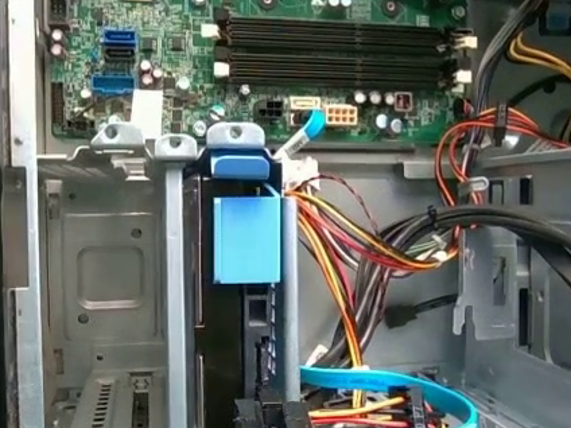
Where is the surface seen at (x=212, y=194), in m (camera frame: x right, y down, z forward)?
(-0.022, -0.006, 0.159)

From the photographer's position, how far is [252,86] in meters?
0.30

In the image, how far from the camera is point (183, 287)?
15.9cm

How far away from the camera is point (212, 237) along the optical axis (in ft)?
0.52

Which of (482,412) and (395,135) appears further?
(395,135)

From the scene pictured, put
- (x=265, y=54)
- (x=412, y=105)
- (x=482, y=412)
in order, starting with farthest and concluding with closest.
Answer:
(x=412, y=105) > (x=265, y=54) > (x=482, y=412)

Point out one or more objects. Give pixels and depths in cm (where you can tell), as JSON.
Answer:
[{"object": "disk", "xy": [234, 291], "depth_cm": 16.2}, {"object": "pale blue flat cable", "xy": [379, 380]}, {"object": "grey metal cage", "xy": [109, 276], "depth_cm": 29.5}]

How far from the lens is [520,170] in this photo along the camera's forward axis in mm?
289

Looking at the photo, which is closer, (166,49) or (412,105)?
(166,49)

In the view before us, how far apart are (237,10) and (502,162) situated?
16.6cm

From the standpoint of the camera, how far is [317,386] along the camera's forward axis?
22.2 centimetres

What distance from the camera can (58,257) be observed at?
287mm

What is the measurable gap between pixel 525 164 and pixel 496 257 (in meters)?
0.05

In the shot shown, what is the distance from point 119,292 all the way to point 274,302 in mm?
158

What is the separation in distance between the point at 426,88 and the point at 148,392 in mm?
231

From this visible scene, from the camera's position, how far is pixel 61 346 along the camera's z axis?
0.29 meters

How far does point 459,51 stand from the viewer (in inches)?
12.51

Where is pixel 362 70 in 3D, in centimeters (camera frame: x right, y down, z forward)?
(4.3, -8.2, 30.8)
